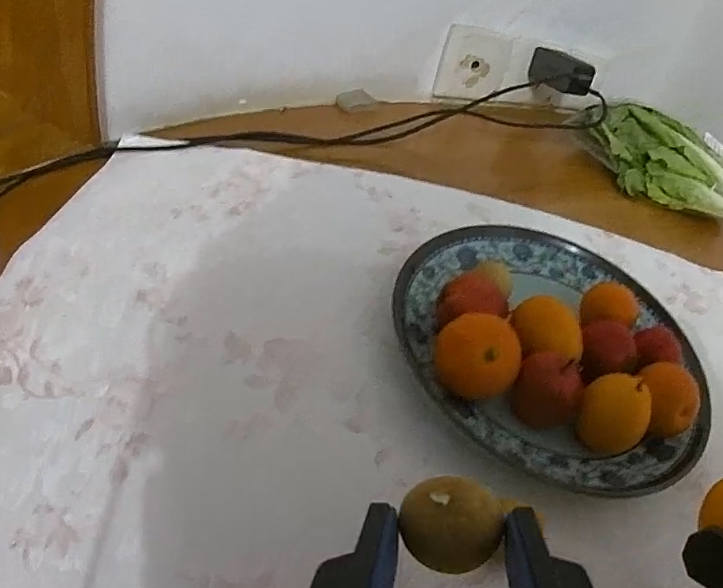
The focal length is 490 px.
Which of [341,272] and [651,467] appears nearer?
[651,467]

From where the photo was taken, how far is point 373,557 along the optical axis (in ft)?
0.291

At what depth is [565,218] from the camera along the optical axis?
1.188ft

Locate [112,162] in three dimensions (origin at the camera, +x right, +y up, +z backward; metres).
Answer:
(-0.192, 0.108, -0.332)

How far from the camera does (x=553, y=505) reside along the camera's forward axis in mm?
171

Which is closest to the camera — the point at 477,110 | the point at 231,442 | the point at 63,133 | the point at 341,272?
the point at 231,442

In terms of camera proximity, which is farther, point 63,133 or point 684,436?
point 63,133

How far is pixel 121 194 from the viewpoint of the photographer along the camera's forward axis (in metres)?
0.297

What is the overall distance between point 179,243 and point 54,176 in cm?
16.8

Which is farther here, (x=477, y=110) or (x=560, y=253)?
(x=477, y=110)

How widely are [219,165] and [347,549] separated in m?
0.276

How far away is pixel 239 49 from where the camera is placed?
380 mm

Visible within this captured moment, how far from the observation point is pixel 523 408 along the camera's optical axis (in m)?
0.191

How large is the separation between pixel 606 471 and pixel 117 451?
20.1 centimetres

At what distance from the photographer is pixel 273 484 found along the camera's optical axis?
166 mm

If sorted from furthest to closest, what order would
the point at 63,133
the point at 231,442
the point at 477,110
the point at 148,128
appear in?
1. the point at 477,110
2. the point at 148,128
3. the point at 63,133
4. the point at 231,442

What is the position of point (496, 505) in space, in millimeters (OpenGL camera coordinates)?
(33, -52, -109)

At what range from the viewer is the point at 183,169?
32.7 centimetres

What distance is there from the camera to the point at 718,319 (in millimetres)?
290

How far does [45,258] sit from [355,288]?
0.184 metres

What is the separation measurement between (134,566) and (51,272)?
0.564ft

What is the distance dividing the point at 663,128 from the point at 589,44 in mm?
178

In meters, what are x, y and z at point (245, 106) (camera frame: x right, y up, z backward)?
(-0.111, 0.175, -0.421)
